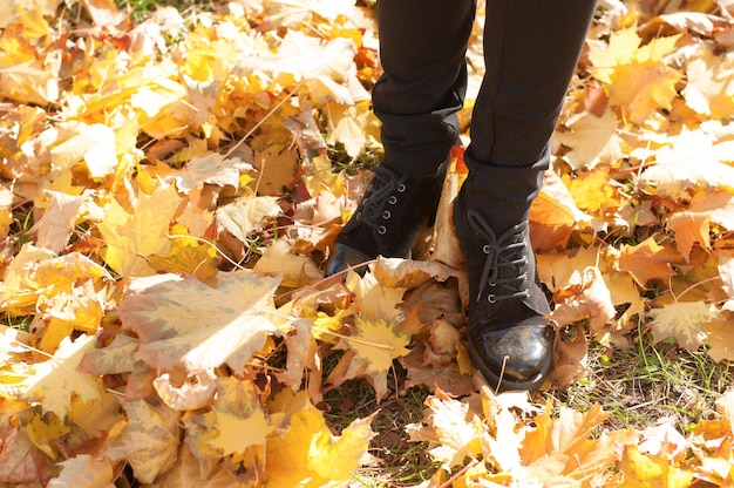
### checking depth order, the brown dry leaf near <201, 320> or the yellow maple leaf near <636, 73> nearer the camera? Answer in JSON.
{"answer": "brown dry leaf"}

### The boot lace near <502, 261> to the boot toe cap near <514, 356>, how far, in m? Answer in JSON.
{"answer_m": 0.1}

